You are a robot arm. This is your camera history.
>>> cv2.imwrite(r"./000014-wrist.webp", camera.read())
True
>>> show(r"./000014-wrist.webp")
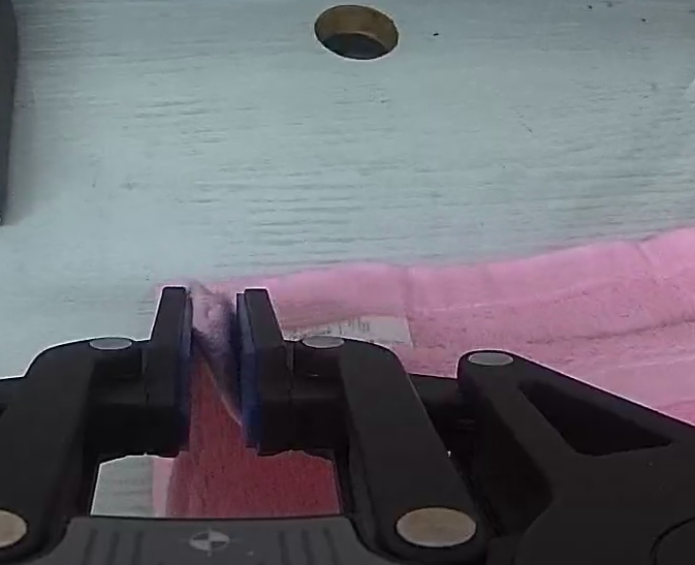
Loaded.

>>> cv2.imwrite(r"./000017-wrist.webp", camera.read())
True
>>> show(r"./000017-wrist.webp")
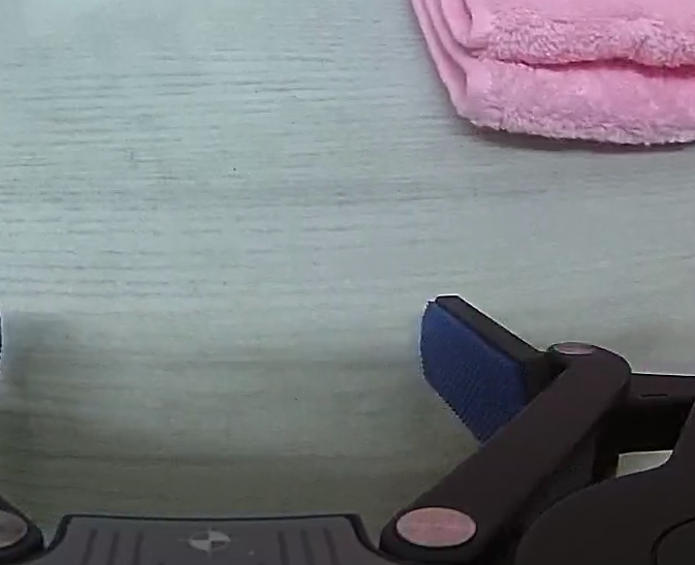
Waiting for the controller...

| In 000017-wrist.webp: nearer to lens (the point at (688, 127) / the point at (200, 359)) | The point at (200, 359). |
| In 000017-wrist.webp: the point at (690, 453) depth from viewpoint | 78 mm. |
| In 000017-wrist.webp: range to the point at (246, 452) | 162 mm. |
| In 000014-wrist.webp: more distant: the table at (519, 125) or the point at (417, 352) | The table at (519, 125). |
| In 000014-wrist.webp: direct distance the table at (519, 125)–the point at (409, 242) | 77 mm. |
